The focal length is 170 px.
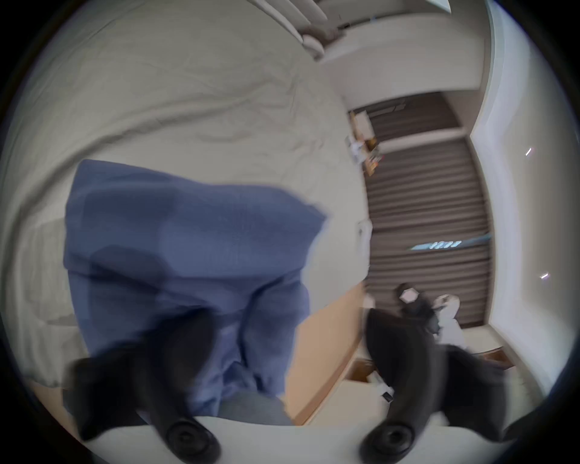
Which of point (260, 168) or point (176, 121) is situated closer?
point (176, 121)

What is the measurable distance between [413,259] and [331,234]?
2.78 m

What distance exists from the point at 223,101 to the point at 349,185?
0.53 meters

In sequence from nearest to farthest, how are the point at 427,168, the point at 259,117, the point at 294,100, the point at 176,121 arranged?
the point at 176,121 → the point at 259,117 → the point at 294,100 → the point at 427,168

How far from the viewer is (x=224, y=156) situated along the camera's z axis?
183 mm

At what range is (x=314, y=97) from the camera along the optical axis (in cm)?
44.9

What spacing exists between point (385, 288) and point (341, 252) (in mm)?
2762

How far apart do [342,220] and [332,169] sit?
0.512 feet

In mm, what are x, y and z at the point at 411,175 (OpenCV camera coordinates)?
(2137, -1019, 2422)

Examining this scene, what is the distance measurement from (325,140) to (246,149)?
1.118ft

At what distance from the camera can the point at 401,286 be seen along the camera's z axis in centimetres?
24.6

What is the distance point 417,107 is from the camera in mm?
2165

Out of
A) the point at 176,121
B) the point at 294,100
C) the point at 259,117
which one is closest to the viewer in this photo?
the point at 176,121

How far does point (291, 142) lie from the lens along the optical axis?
0.30 meters

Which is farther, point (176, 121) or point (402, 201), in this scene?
point (402, 201)

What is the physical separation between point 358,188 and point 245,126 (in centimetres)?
64.9

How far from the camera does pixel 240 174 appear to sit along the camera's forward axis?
204mm

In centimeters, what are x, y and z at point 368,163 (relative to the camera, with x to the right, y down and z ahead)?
(88.7, -79.1, 171.8)

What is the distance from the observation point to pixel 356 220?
2.180ft

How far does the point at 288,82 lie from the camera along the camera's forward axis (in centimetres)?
31.9

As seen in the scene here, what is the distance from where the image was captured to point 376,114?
107.15 inches

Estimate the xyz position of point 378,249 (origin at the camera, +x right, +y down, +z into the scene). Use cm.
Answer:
(155.1, 29.5, 273.8)
